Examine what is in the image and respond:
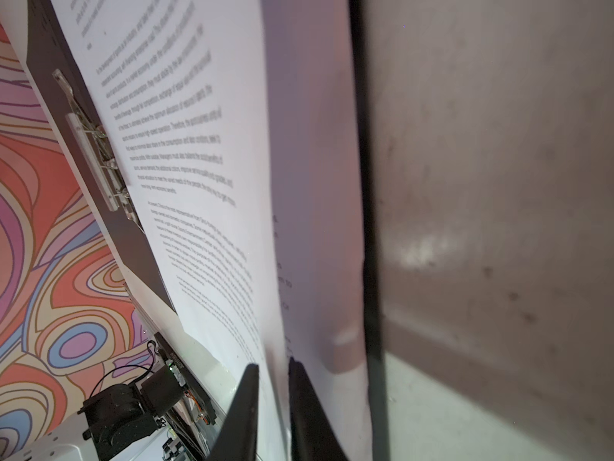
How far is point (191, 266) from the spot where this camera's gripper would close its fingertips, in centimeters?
10.1

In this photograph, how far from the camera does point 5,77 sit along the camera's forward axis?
15.10 inches

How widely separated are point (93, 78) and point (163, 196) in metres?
0.087

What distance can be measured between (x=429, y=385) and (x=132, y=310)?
2.518 feet

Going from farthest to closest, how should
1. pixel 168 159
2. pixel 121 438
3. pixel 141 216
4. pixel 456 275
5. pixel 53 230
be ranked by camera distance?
pixel 53 230 → pixel 121 438 → pixel 141 216 → pixel 168 159 → pixel 456 275

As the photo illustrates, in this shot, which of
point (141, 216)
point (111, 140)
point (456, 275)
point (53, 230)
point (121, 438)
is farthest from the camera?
point (53, 230)

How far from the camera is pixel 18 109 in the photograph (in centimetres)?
40.4

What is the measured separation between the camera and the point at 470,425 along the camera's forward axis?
0.082 m

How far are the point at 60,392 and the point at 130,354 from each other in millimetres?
158

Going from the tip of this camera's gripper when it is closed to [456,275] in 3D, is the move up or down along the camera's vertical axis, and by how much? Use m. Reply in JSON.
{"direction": "up", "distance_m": 0.040}

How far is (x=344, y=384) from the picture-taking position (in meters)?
0.096

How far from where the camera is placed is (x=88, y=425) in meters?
0.328

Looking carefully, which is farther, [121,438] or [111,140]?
[121,438]

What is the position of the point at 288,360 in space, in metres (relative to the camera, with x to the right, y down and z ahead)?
(-0.008, 0.046, 0.097)

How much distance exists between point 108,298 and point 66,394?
23.7cm

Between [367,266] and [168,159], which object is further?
[168,159]

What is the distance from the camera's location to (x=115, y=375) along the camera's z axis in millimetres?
640

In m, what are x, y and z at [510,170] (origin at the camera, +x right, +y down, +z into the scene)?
(0.036, -0.010, 0.052)

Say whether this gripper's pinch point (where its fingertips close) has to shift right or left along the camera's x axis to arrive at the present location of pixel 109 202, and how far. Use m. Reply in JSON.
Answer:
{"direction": "left", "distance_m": 0.136}

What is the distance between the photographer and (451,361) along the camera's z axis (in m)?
0.077

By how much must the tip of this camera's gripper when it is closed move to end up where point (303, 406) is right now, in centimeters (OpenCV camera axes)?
(1.4, -0.5, -2.2)

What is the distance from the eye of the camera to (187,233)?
0.144 m

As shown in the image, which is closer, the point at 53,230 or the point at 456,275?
the point at 456,275

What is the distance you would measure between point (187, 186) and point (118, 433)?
43.0 cm

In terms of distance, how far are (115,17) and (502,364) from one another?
0.173m

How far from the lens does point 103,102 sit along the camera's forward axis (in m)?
0.153

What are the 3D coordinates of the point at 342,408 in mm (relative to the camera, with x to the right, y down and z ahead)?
(12, 63, 100)
